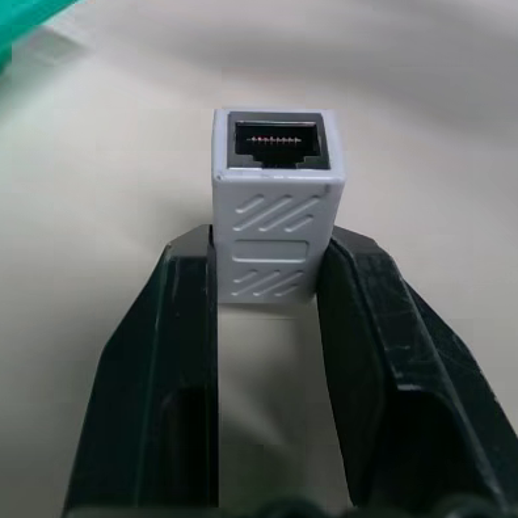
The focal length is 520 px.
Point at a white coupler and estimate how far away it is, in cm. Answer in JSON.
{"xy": [274, 201], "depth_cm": 8.2}
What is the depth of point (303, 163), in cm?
8.2
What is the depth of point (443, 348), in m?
0.07
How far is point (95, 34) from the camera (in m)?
0.19
